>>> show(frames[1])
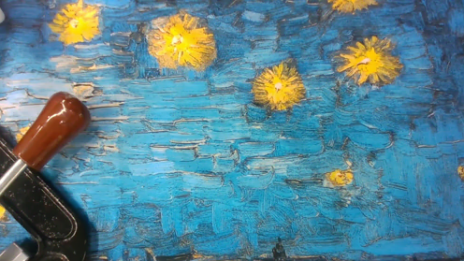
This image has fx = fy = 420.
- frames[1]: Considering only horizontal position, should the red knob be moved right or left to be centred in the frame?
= right
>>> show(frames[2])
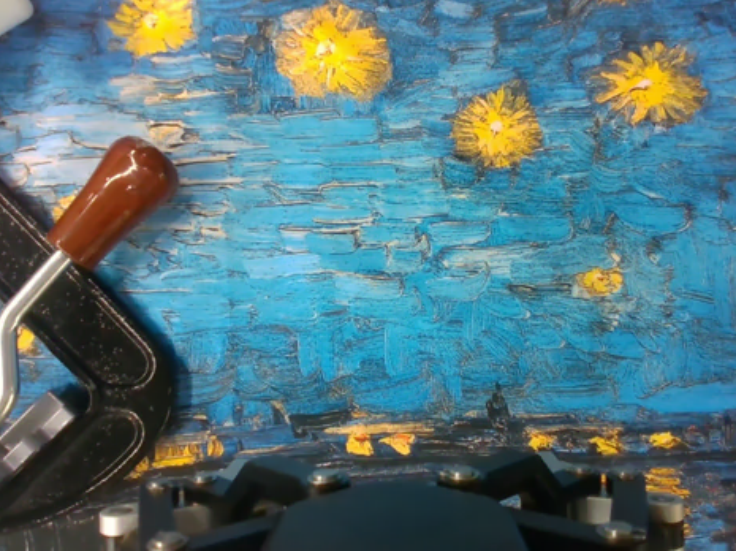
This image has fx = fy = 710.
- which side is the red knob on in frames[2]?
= left
